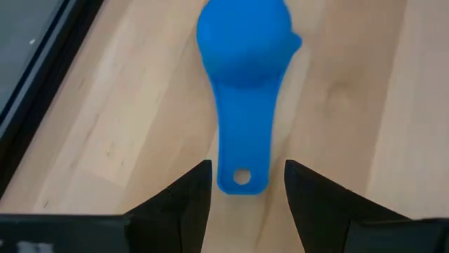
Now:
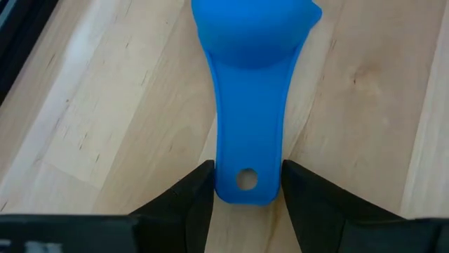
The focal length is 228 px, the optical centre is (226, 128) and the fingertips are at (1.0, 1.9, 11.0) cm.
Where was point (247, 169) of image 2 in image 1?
[243, 168]
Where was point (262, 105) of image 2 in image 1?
[254, 117]
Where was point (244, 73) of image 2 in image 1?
[240, 92]
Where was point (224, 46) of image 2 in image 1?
[223, 69]
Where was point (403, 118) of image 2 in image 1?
[366, 125]
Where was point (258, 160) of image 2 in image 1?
[251, 160]
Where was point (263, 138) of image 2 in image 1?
[255, 143]
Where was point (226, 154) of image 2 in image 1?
[227, 157]
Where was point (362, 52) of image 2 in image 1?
[334, 72]
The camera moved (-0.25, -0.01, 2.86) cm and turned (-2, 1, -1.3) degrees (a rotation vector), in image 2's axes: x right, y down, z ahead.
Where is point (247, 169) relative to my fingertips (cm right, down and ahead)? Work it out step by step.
Same point in image 1: (243, 168)
Lens distortion: small
Without the rotation = (243, 168) rotated by (2, -1, 1.3) degrees = (238, 160)
Parallax in x = 238 − 247 = -9 px, too small to triangulate
Estimated depth ≈ 10.8 cm
Right of the camera = (x − centre x) × depth / focal length = (247 − 226) × 10.8 / 228 = 1.0 cm
Down from the camera = (y − centre y) × depth / focal length = (169 − 128) × 10.8 / 228 = 1.9 cm
Offset = (right, down, depth) − fingertips = (1.0, 1.9, 10.8) − (1.0, 1.9, 11.0) = (0.0, 0.0, -0.2) cm
Would closing now pinch that exact spot? yes
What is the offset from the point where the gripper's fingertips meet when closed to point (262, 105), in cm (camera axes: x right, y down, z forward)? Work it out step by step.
Same point in image 1: (254, 117)
Lens distortion: small
Without the rotation = (254, 117) rotated by (2, -1, 1.3) degrees = (250, 110)
Parallax in x = 250 − 262 = -12 px
Pixels from centre = 250 − 226 = 24 px
Depth = (focal length × move right − pixels from centre × move ahead) / parallax = (228 × (-0.25) − 24 × 2.86) / (-12) = (-57 − 68.64) / (-12) = -125.64 / (-12) = 10.5 cm
Right of the camera = (x − centre x) × depth / focal length = (262 − 226) × 10.5 / 228 = 1.7 cm
Down from the camera = (y − centre y) × depth / focal length = (105 − 128) × 10.5 / 228 = -1.1 cm
Offset = (right, down, depth) − fingertips = (1.7, -1.1, 10.5) − (1.0, 1.9, 11.0) = (0.7, -3.0, -0.5) cm
Would closing now pinch that exact spot? no
